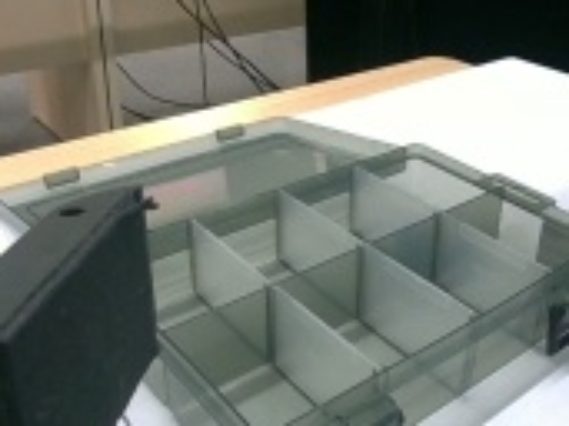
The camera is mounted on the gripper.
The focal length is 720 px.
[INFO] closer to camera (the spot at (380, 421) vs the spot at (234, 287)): The spot at (380, 421)
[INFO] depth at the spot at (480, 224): 344 mm
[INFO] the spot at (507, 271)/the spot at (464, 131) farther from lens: The spot at (464, 131)
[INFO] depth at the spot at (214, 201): 424 mm
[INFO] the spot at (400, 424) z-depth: 242 mm
